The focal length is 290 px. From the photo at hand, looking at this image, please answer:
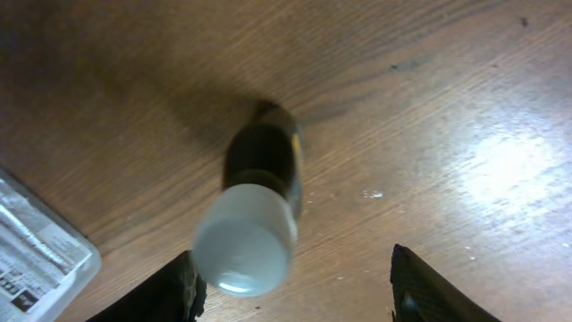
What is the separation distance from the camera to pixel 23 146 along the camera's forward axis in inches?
7.90

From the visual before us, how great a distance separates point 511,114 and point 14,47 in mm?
304

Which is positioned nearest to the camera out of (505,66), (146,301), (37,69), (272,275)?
(146,301)

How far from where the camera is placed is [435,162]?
0.182m

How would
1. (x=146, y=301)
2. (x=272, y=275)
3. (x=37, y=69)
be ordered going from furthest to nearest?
1. (x=37, y=69)
2. (x=272, y=275)
3. (x=146, y=301)

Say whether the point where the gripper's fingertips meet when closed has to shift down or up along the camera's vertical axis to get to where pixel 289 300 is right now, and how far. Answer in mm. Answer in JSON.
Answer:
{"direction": "down", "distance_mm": 76}

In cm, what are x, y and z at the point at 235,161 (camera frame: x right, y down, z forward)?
(-1.9, 0.1, 11.4)

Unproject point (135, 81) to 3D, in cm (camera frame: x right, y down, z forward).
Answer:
(-9.2, -4.9, 18.0)

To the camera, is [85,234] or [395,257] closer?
[395,257]

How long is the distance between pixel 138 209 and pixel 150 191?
0.019 meters

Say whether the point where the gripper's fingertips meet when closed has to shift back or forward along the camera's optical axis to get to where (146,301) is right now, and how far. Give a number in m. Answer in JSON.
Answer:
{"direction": "back", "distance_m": 0.031}

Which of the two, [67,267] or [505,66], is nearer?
[505,66]

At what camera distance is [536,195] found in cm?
18.4

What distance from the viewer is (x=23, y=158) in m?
0.204

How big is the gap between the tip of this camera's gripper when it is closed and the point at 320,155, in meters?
0.102

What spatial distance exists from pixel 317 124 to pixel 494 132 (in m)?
0.106

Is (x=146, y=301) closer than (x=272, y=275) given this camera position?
Yes

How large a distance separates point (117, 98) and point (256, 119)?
0.295 ft

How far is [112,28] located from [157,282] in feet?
0.532

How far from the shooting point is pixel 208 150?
0.191 m

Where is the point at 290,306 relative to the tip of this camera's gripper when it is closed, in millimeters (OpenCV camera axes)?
(6, 82, 135)

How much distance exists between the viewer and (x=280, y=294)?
0.227 metres

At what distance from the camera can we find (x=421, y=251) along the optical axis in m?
0.205

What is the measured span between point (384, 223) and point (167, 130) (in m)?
0.159

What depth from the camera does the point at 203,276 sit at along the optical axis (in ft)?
0.287

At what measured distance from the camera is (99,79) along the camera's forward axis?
0.181 m

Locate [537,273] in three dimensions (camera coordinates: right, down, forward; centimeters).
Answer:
(18.0, 8.0, 20.3)
